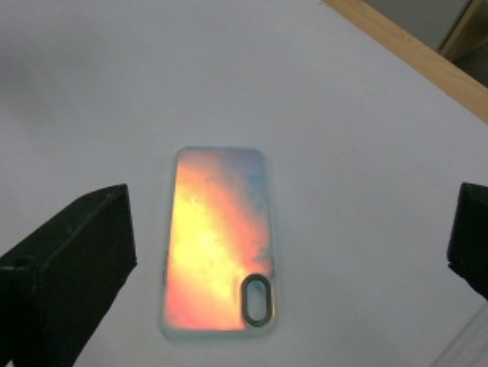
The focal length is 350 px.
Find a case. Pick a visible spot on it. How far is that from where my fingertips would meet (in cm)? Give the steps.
Where the fingertips would meet: pixel (288, 195), depth ≈ 11.2 cm
Case: pixel (217, 241), depth ≈ 24.3 cm
Forward = object depth − fingertip depth = 24.3 − 11.2 = 13.1 cm
Right of the fingertips ≈ -3.9 cm
Down from the fingertips ≈ 4.0 cm
Total distance = √(forward² + right² + down²) = √(13.1² + (-3.9)² + 4.0²) = 14.2 cm
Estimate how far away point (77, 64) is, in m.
0.34
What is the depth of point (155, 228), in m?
0.25
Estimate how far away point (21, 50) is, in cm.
33.9
